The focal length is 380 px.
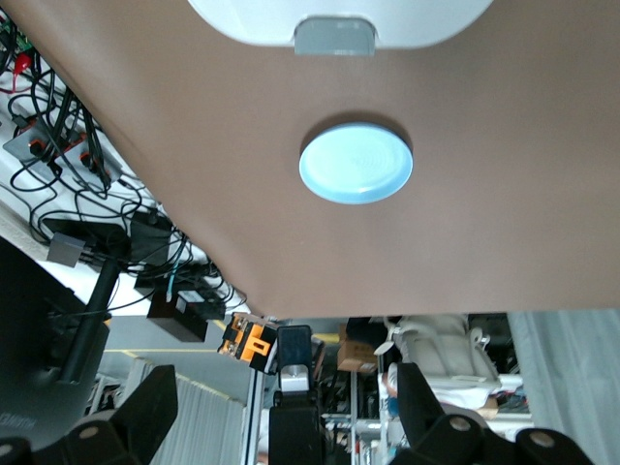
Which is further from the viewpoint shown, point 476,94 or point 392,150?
point 392,150

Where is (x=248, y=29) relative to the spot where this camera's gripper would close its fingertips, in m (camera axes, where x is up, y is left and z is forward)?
(0.223, 0.040, 0.133)

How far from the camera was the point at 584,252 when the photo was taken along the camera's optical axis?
84.7cm

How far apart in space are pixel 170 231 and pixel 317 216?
342mm

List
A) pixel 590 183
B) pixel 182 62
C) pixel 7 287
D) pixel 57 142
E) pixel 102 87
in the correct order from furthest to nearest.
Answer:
pixel 7 287 → pixel 590 183 → pixel 57 142 → pixel 102 87 → pixel 182 62

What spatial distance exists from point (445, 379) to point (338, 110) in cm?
134.2

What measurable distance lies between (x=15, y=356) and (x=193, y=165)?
1.638 feet

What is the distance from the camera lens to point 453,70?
0.48m

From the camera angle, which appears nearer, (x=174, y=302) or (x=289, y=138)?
(x=289, y=138)

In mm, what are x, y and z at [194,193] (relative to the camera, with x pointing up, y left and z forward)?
(80, 230, 731)

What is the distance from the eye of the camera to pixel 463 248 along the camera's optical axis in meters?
0.86

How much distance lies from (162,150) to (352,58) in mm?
353

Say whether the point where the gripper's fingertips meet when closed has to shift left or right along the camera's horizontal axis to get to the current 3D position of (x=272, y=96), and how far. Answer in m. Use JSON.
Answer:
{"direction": "left", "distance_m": 0.046}

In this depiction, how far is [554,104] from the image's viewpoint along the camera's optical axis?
52.0 cm

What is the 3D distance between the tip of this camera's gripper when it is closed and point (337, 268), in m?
0.81

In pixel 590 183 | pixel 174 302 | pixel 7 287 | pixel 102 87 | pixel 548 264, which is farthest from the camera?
pixel 174 302

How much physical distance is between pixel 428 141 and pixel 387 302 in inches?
26.13

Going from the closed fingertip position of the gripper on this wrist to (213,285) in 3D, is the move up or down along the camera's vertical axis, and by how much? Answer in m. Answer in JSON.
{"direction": "down", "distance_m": 0.087}

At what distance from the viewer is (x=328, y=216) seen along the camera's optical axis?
30.62 inches

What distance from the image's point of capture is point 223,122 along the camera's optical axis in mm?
577

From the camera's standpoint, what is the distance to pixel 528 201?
2.314ft

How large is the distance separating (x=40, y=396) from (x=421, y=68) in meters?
0.92

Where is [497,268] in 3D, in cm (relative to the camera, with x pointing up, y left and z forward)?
(-8.7, -46.3, 93.3)

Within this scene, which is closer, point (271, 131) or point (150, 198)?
point (271, 131)

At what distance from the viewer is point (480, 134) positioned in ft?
1.88

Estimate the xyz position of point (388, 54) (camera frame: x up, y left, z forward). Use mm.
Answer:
(227, -97, 471)

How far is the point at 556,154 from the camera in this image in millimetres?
599
